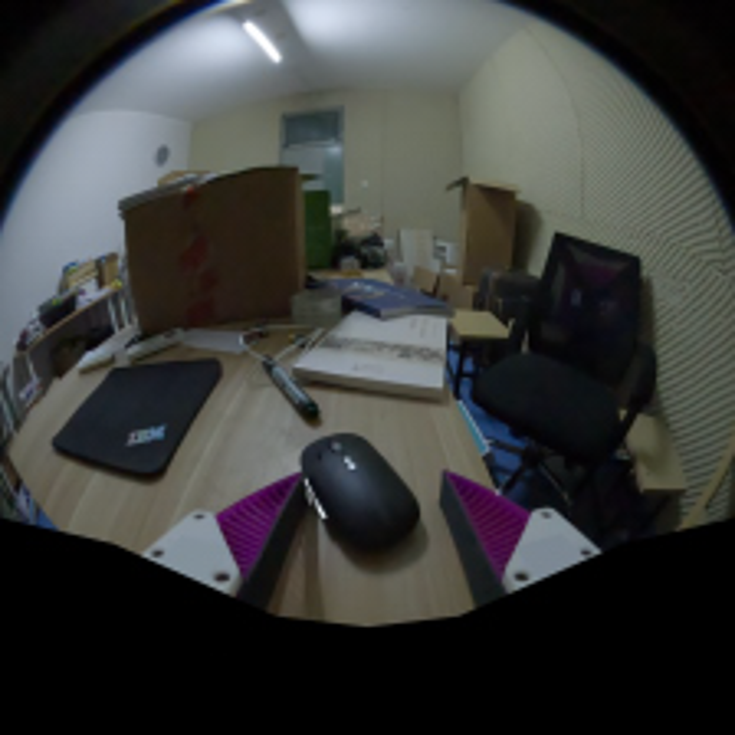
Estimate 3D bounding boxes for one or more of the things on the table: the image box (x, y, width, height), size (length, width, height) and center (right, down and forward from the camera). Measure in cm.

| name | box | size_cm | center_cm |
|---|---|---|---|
| black computer mouse | [302, 433, 118, 118] | [8.2, 4.9, 4.0] | [-0.8, 8.4, 17.2] |

